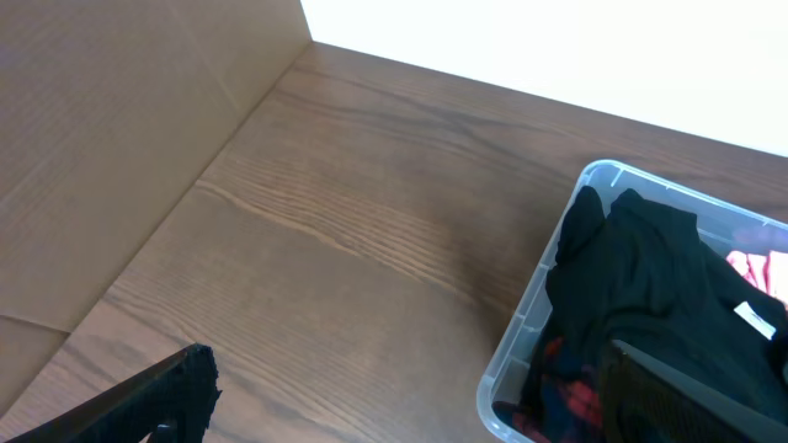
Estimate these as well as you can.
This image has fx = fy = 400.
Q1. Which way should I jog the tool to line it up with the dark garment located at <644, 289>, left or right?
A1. right

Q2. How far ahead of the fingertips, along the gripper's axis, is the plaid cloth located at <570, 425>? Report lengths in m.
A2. 0.124 m

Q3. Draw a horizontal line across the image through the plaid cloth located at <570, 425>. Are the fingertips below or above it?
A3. above

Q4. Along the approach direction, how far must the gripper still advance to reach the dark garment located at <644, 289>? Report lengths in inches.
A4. 7.6 in

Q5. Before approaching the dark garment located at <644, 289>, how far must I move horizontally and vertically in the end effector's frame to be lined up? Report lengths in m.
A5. right by 0.200 m, down by 0.117 m

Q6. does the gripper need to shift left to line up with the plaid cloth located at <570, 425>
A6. no

